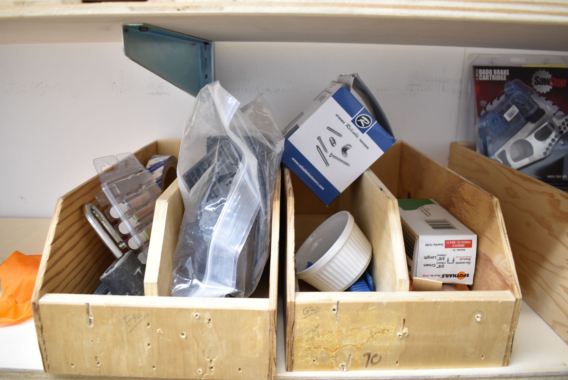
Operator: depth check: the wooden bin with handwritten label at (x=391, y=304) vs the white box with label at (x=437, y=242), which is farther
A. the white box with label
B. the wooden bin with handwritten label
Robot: A
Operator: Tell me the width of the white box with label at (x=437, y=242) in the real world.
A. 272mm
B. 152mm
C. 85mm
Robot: C
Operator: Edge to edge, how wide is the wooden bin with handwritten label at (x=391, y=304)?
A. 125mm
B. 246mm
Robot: B
